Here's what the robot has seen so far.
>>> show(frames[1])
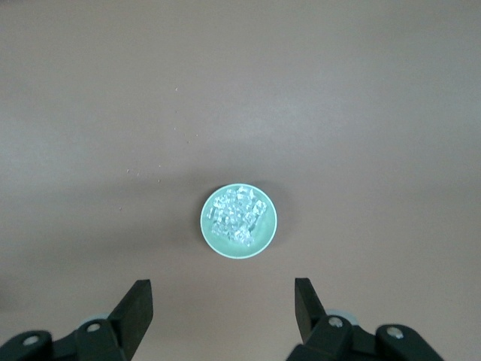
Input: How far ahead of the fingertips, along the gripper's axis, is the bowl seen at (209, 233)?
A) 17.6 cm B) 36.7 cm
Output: B) 36.7 cm
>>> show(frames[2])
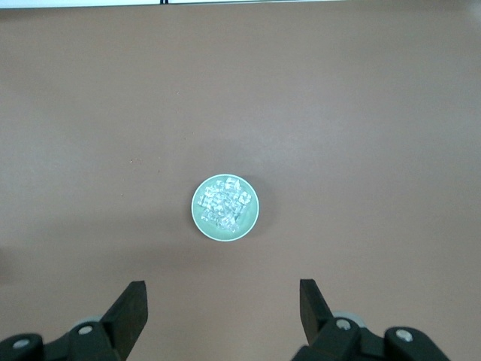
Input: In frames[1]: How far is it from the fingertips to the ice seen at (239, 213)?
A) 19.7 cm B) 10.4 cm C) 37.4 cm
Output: C) 37.4 cm
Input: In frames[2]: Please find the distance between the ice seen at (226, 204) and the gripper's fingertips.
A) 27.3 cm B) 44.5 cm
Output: B) 44.5 cm
